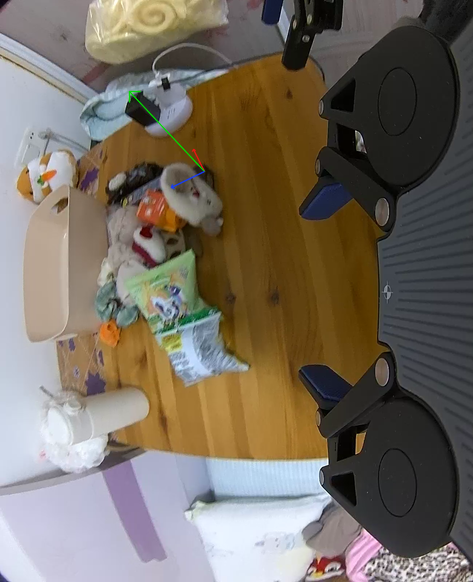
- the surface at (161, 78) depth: 38 cm
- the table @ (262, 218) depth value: 39 cm
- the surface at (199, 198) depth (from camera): 37 cm
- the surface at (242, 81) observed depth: 43 cm
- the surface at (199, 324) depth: 36 cm
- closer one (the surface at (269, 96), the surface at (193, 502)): The surface at (269, 96)
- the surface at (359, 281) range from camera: 33 cm
